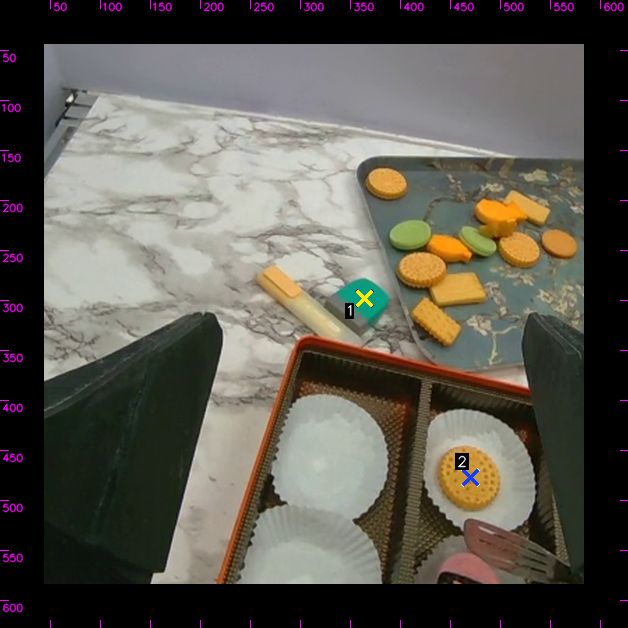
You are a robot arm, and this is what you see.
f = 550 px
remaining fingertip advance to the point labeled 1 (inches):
8.6
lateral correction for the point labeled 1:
left
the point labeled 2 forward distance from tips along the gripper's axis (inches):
2.3
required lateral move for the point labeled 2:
right
